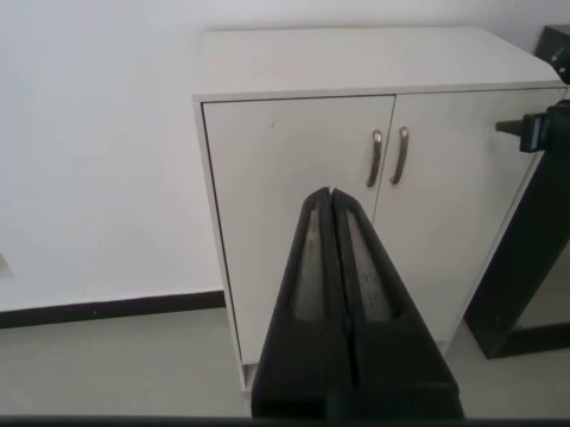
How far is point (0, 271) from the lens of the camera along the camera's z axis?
36.44 inches

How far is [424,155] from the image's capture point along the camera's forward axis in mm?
534

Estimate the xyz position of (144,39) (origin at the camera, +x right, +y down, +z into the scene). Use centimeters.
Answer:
(-23.2, -28.9, 65.6)

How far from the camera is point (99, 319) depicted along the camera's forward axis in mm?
1071

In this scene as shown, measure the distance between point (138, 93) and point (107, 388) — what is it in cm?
70.4

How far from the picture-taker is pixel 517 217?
81.9cm

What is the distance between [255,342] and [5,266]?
0.626 meters

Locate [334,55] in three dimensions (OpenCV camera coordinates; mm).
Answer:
(70, -223, 547)

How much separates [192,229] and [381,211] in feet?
1.614

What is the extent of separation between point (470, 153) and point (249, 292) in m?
0.410

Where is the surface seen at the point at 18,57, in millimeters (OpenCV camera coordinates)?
(-435, -256, 654)

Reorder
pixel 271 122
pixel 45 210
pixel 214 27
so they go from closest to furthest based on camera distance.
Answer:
pixel 271 122
pixel 214 27
pixel 45 210

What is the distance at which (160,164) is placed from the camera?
2.624ft

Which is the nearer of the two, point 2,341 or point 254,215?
point 254,215

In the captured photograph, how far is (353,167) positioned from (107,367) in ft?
2.739

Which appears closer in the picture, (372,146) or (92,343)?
(372,146)

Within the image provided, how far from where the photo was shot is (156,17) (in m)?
0.638

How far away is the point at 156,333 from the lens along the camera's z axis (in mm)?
1044

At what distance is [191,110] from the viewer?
738mm

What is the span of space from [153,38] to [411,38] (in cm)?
42.3

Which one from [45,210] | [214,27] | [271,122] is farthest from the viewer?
[45,210]

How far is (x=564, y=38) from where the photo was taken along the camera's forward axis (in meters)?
0.671

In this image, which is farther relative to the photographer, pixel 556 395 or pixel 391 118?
pixel 556 395
